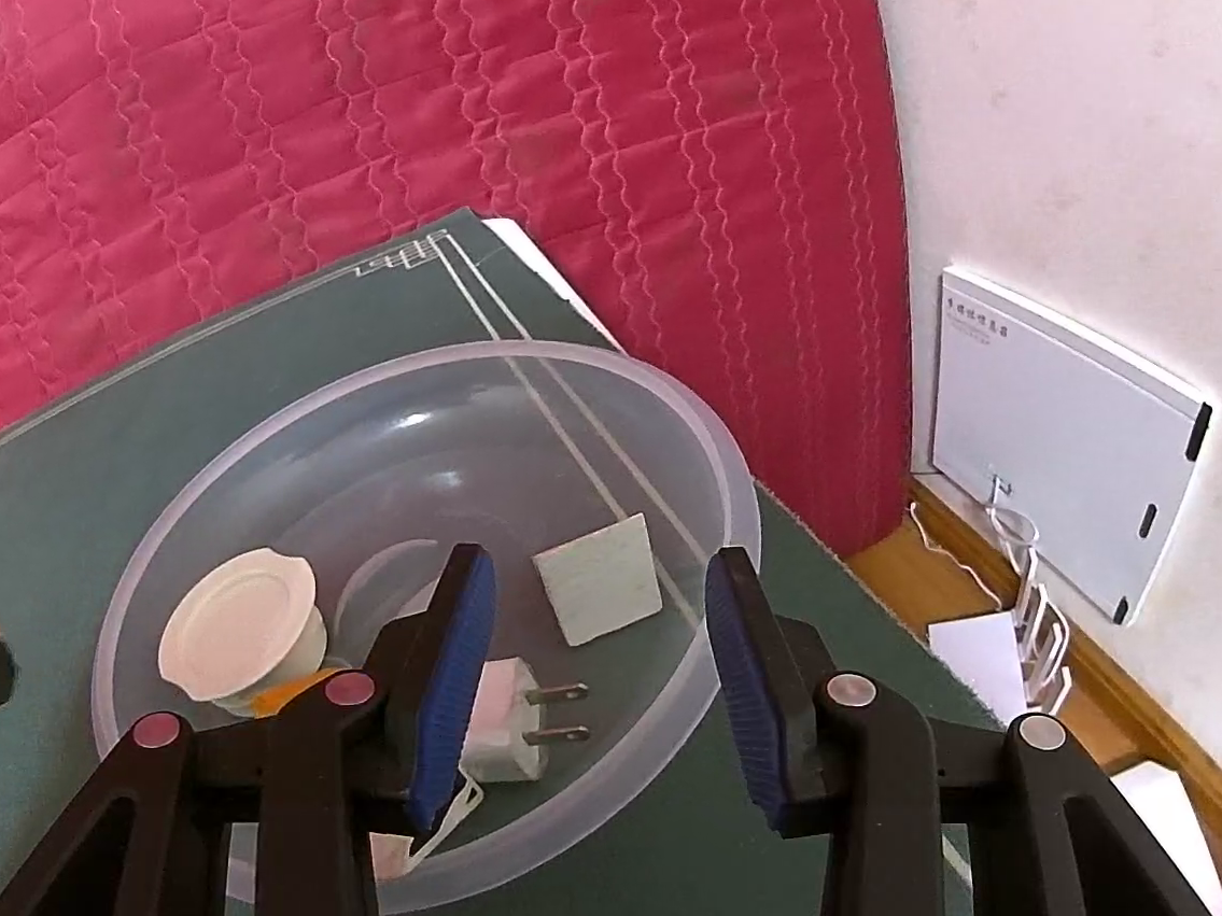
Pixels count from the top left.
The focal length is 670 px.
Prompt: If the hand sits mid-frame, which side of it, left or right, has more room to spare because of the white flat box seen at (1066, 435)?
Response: left

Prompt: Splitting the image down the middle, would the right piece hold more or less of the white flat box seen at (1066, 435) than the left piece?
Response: more

